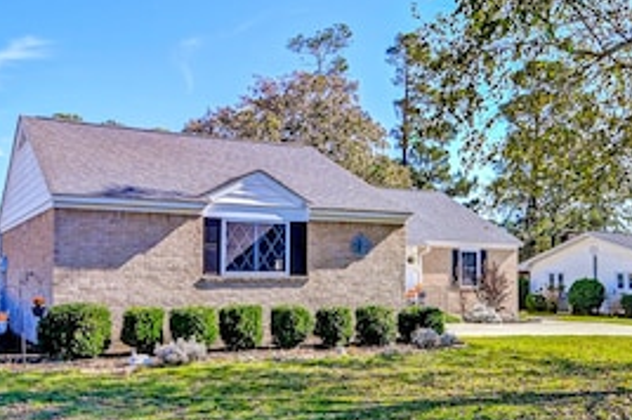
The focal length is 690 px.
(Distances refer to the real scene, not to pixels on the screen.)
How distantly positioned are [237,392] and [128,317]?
3.72 meters

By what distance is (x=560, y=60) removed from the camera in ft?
32.5

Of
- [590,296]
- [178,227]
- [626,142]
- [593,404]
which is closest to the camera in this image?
[593,404]

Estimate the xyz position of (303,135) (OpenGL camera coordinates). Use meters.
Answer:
(-0.66, 3.59, -33.71)

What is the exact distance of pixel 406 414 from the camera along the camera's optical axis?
784 centimetres

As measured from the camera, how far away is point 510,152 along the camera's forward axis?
10.8 m

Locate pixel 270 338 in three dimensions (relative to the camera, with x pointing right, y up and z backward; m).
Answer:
(-0.93, -2.59, -13.79)

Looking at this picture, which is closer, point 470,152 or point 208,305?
point 470,152

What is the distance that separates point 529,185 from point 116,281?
7.38 metres

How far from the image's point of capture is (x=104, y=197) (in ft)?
40.1

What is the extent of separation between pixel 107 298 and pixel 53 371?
2.24 m

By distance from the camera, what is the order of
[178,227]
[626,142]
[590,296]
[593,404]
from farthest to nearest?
[590,296] > [178,227] > [626,142] > [593,404]

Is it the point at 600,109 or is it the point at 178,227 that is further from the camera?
the point at 178,227

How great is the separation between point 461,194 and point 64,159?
31.3 metres

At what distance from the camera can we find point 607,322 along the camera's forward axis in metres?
24.3

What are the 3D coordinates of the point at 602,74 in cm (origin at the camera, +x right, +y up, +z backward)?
(417, 197, -1028)

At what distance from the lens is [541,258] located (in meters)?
32.7

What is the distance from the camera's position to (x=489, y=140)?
35.4ft

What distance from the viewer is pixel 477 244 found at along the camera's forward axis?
24.4 metres

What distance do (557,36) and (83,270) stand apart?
8608 mm

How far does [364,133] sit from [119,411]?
27145 millimetres

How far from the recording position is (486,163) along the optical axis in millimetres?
10966

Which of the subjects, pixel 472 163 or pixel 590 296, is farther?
pixel 590 296
